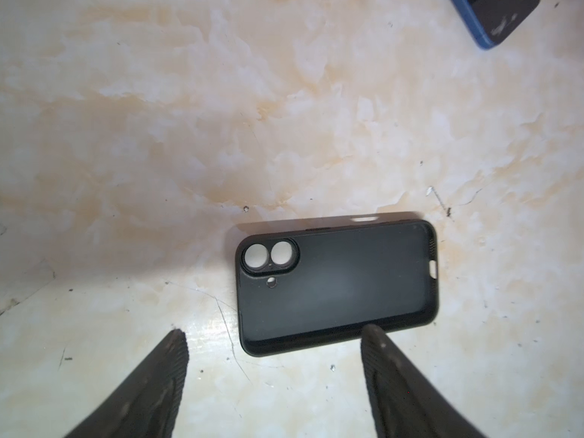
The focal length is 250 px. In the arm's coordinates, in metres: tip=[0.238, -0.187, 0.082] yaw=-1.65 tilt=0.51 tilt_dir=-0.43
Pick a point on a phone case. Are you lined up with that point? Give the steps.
Phone case: pixel (337, 287)
Spot straight below the gripper: (248, 285)
Offset right in the picture ≈ 0.064 m
Offset up in the picture ≈ -0.006 m
Picture right, in the arm's axes = (cos(yaw), sin(yaw)) = (cos(-1.65), sin(-1.65)) = (-0.079, -0.997)
Picture up, in the arm's axes = (-sin(yaw), cos(yaw)) = (0.997, -0.079)
Move = offset right · picture right + offset up · picture up = 0.064 · (-0.079, -0.997) + (-0.006) · (0.997, -0.079) = (-0.011, -0.063) m
Goal = tip + move = (0.238, -0.187) + (-0.011, -0.063) = (0.227, -0.250) m
Distance to move = √((-0.011)² + (-0.063)²) = 0.064 m
Lined up (within 0.02 m)? 0.064 ≥ 0.02, so no
